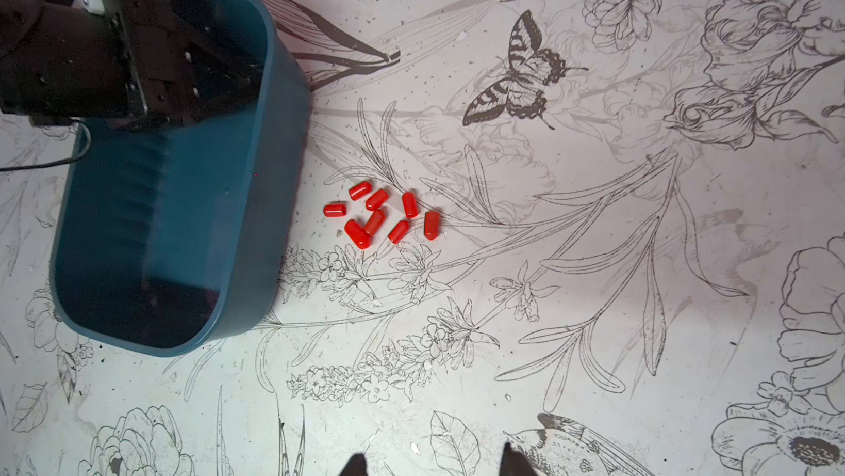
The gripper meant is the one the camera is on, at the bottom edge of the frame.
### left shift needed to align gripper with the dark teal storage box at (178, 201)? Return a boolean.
true

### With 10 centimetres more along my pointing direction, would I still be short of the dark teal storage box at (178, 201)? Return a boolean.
true

